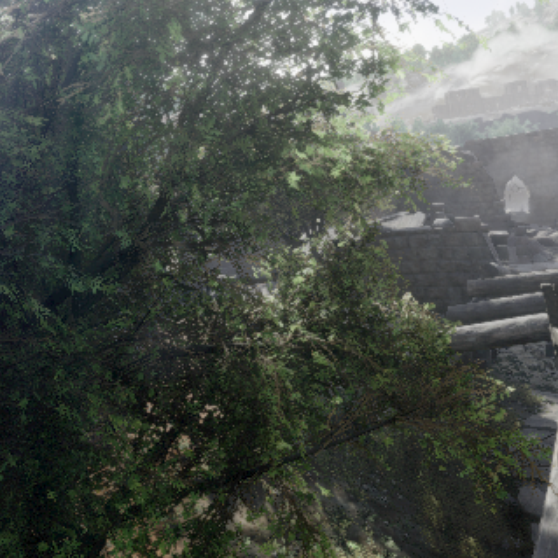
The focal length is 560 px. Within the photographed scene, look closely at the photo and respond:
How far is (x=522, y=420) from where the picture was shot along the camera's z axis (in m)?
12.9

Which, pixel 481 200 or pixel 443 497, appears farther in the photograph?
pixel 481 200

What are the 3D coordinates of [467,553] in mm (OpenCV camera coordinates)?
(2495, 3767, 8821)

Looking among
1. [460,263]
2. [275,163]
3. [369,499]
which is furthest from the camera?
[460,263]

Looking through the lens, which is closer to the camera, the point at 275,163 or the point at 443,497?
the point at 275,163

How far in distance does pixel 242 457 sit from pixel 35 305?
121 inches

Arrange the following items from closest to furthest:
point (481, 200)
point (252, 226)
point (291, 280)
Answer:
point (252, 226) → point (291, 280) → point (481, 200)

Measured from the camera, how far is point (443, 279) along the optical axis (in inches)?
740

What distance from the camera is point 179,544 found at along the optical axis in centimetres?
782

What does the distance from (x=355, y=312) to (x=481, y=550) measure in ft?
19.3

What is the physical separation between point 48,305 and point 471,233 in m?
16.4

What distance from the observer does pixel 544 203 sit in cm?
4438

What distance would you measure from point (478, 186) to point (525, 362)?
2234 centimetres

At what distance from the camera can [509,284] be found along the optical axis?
14.1 m

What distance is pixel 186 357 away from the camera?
4.34 m

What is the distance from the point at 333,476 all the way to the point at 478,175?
3013cm

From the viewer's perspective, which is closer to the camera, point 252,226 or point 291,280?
point 252,226

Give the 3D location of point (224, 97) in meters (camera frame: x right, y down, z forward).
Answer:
(-0.20, -0.66, 1.98)

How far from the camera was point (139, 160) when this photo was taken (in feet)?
5.64

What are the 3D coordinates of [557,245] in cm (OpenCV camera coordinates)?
(1509, -210, 3511)

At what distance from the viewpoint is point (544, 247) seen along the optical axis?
35243 mm

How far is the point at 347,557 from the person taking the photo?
831cm

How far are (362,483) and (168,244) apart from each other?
7.81 metres
